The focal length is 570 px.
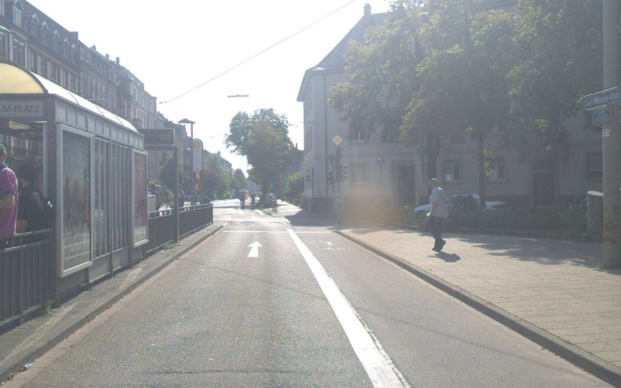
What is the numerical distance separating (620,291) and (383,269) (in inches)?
181

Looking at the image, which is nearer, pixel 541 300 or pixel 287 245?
pixel 541 300

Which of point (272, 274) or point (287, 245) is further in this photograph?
point (287, 245)

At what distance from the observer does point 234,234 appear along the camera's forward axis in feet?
75.4

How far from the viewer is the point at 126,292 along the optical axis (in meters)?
8.59

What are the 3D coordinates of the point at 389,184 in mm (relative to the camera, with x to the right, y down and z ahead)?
(5806, -692, 41950)

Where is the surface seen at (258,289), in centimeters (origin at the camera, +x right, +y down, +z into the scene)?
(-85, 146, 920)

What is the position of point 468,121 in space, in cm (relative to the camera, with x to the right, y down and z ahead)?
(663, -290, 2411)

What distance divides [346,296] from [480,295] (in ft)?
6.42

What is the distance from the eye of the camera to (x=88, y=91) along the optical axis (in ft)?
236

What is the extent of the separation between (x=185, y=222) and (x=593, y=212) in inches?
477

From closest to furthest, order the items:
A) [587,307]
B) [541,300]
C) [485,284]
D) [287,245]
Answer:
[587,307]
[541,300]
[485,284]
[287,245]

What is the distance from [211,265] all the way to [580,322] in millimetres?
7943

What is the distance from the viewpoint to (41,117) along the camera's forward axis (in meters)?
7.08

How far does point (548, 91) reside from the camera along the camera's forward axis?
15.0m

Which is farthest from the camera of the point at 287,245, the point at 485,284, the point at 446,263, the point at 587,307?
the point at 287,245

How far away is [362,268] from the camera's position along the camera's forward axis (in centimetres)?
1206

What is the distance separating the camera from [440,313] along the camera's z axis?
7.49m

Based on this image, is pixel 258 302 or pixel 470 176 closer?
pixel 258 302

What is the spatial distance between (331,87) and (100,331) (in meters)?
38.2

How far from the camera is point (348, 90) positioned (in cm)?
3689

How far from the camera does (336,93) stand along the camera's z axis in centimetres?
3686

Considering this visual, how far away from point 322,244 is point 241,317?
11082 millimetres
